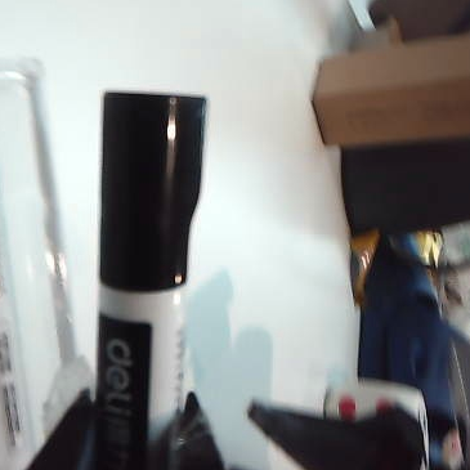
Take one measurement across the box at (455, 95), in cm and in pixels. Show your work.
Actual size ≈ 9.0 cm
Endpoints: (450, 38), (459, 137)
Size in the image = √((459 - 450)² + (137 - 38)²) = 99 px
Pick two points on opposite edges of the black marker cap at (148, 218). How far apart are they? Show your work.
Actual size ≈ 2.6 cm
Endpoints: (144, 289), (155, 95)
Size in the image = √((155 - 144)² + (289 - 95)²) = 194 px
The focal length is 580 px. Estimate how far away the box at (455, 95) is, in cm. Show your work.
Depth = focal length × actual size / size in the image = 580 × 9.0 / 99 = 52.7 cm
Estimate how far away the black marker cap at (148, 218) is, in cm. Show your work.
Depth = focal length × actual size / size in the image = 580 × 2.6 / 194 = 7.8 cm
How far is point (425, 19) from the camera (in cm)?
70.0
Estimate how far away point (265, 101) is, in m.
0.45
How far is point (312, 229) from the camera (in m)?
0.54
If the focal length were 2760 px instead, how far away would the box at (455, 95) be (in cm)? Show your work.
Depth = focal length × actual size / size in the image = 2760 × 9.0 / 99 = 250.9 cm
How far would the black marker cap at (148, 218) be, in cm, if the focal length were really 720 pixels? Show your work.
Depth = focal length × actual size / size in the image = 720 × 2.6 / 194 = 9.6 cm
